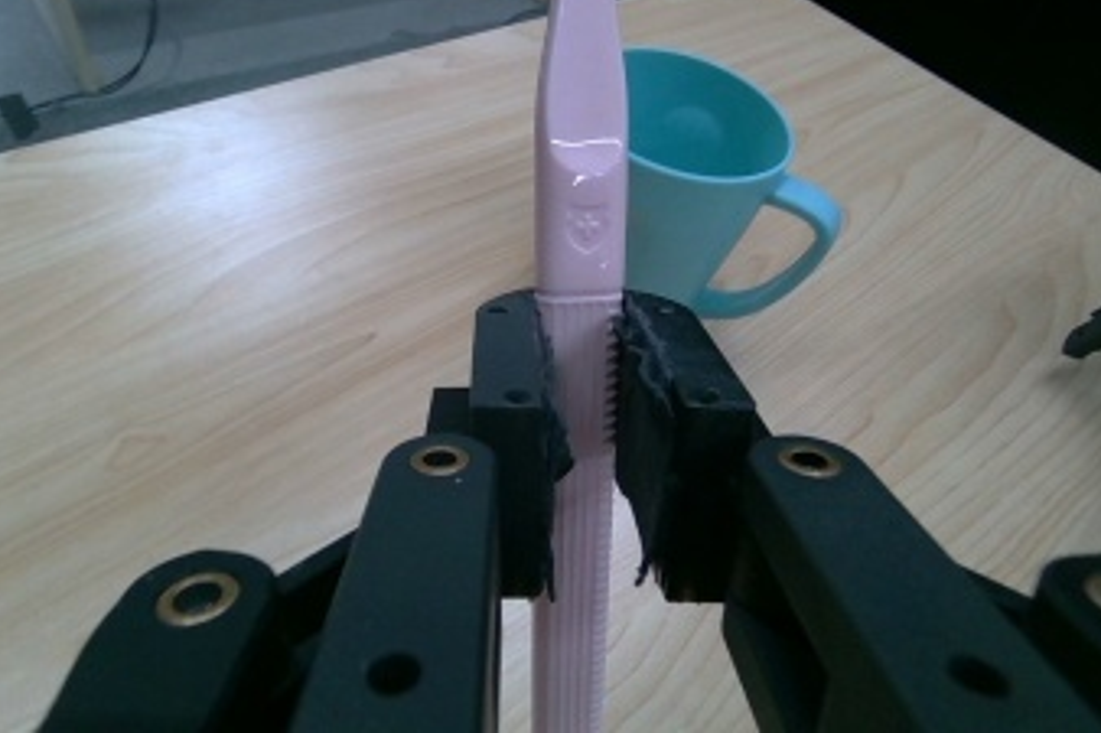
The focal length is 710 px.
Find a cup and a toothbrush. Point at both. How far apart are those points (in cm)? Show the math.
Cup: pixel (711, 144), depth ≈ 30.9 cm
Toothbrush: pixel (591, 262), depth ≈ 9.6 cm
Difference across the image ≈ 10.8 cm
Depth difference = 30.9 - 9.6 = 21.3 cm
Straight-line distance = sqrt(difference across the image^2 + depth difference^2) = sqrt(10.8^2 + 21.3^2) = 23.9 cm
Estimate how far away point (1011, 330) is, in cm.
37.5
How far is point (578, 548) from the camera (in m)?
0.106
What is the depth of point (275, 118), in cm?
38.6
